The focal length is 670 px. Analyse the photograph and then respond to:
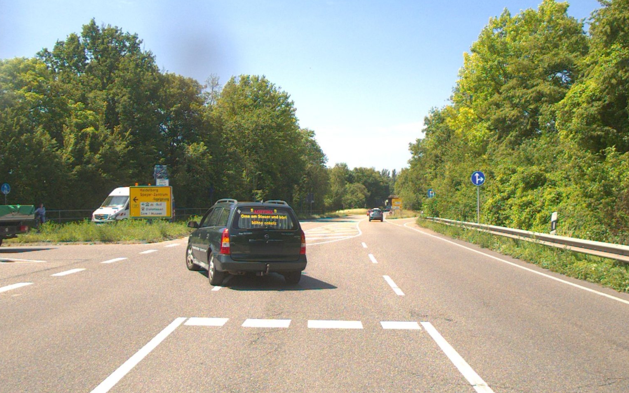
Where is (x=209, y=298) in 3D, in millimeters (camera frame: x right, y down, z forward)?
(-1615, 1504, 10254)

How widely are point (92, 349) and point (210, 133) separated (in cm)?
5895

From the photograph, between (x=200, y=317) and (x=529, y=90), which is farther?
(x=529, y=90)

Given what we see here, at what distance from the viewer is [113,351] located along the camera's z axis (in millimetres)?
6633

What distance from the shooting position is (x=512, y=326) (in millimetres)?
8317

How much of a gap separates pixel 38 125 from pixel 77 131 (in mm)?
2506

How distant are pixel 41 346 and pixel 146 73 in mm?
49308

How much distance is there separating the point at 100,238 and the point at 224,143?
47186mm

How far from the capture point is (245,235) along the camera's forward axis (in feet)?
36.8

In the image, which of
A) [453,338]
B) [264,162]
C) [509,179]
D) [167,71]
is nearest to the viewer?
[453,338]

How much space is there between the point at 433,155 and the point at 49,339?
5372cm

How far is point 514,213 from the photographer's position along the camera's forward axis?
1096 inches

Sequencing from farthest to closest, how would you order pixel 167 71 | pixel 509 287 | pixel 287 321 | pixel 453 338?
pixel 167 71 → pixel 509 287 → pixel 287 321 → pixel 453 338

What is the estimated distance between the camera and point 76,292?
10.7m

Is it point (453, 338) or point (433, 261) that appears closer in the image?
point (453, 338)

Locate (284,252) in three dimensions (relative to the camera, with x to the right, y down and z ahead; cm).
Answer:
(-51, 91, 1134)

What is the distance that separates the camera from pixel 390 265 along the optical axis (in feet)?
52.6

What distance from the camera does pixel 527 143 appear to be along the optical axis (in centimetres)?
3398

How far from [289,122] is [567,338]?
2718 inches

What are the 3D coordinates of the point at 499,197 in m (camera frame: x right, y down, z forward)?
(8.10, 0.03, 29.01)

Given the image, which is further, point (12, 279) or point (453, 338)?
point (12, 279)

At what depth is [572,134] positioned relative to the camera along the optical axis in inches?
882

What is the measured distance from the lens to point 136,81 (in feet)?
167
